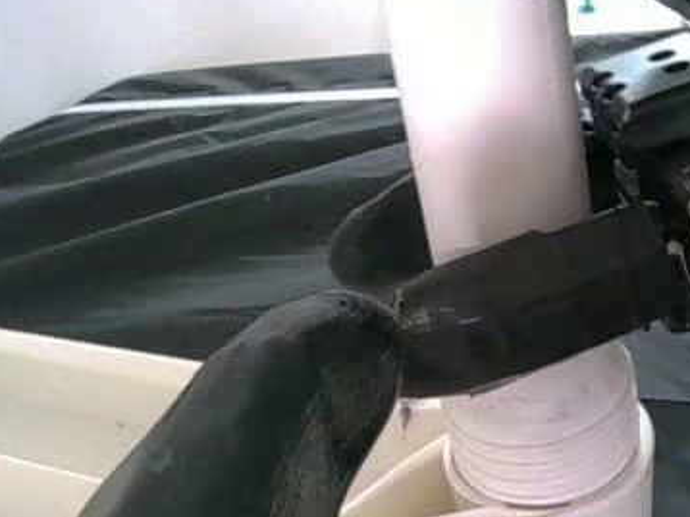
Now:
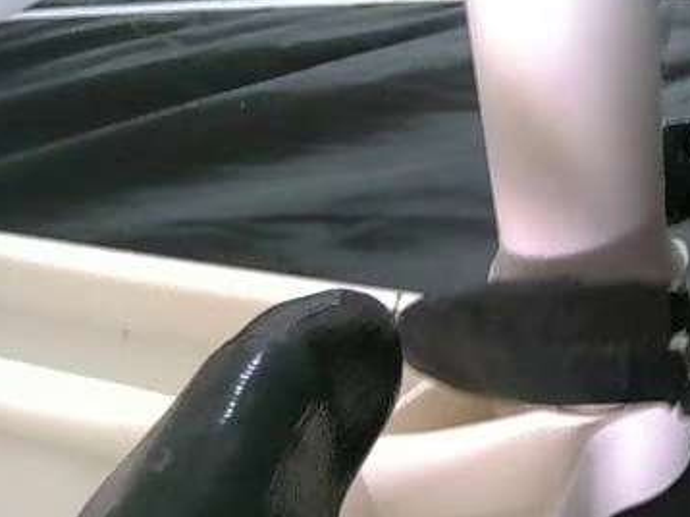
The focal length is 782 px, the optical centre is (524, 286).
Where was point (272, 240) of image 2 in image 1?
hidden
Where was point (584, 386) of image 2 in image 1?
moved
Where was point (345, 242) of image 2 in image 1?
hidden
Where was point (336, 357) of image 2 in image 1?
on the gripper
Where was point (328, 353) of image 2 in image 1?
on the gripper
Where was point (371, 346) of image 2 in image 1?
on the gripper
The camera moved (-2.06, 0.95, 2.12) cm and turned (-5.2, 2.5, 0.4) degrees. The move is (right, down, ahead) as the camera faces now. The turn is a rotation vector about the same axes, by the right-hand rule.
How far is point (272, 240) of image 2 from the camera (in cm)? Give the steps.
Match in image 1: hidden, so can't triangulate
Depth ≈ 37.8 cm
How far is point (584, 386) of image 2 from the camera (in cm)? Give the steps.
Match in image 1: it moved, so can't triangulate
Depth ≈ 14.0 cm
